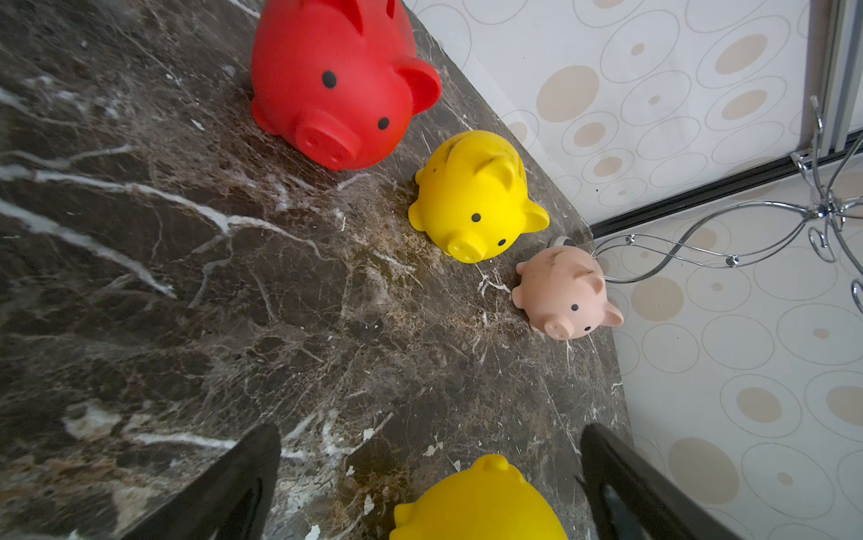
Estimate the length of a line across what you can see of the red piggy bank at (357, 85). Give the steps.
True size ≈ 10.8 cm
Edges: (252, 85), (441, 85)
Size in the image = 441 − 252 = 189 px
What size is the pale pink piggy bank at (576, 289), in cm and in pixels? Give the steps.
True size ≈ 9.5 cm
Edges: (526, 312), (603, 277)
Size in the image = √((603 − 526)² + (312 − 277)²) = 85 px
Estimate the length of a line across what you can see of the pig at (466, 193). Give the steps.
True size ≈ 10.4 cm
Edges: (440, 146), (500, 252)
Size in the image = √((500 − 440)² + (252 − 146)²) = 122 px
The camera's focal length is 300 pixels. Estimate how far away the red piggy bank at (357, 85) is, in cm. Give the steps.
Distance = focal length × true size ÷ size in the image = 300 × 10.8 ÷ 189 = 17.1 cm
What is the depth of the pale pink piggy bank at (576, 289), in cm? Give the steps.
Distance = focal length × true size ÷ size in the image = 300 × 9.5 ÷ 85 = 33.5 cm
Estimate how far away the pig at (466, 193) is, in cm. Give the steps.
Distance = focal length × true size ÷ size in the image = 300 × 10.4 ÷ 122 = 25.6 cm
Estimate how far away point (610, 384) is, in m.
0.615
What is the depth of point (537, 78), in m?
0.528
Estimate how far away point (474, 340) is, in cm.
32.6
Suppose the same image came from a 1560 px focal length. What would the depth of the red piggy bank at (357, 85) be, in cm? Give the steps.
Distance = focal length × true size ÷ size in the image = 1560 × 10.8 ÷ 189 = 89.1 cm
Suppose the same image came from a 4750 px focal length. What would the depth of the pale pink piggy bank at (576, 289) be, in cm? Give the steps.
Distance = focal length × true size ÷ size in the image = 4750 × 9.5 ÷ 85 = 530.9 cm
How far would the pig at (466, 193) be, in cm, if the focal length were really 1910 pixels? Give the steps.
Distance = focal length × true size ÷ size in the image = 1910 × 10.4 ÷ 122 = 162.8 cm
